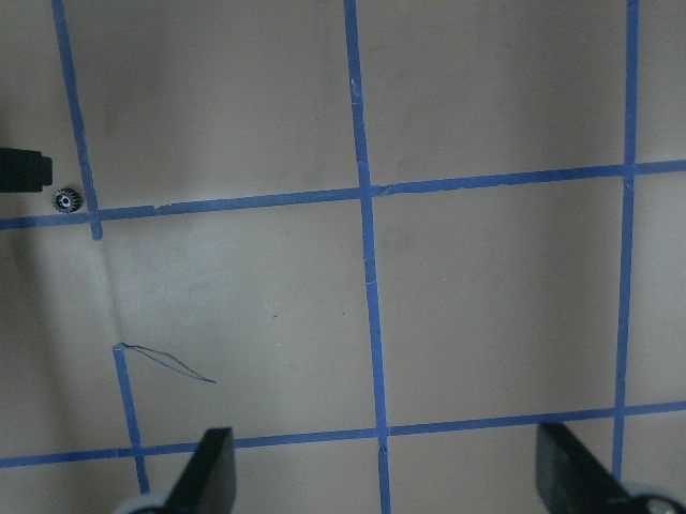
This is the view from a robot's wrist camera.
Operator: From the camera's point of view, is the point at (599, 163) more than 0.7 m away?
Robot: No
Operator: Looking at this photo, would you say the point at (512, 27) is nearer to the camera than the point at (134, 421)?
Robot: Yes
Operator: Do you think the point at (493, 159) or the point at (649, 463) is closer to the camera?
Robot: The point at (493, 159)
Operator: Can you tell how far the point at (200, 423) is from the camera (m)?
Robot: 0.497 m
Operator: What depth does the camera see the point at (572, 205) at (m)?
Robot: 0.456 m
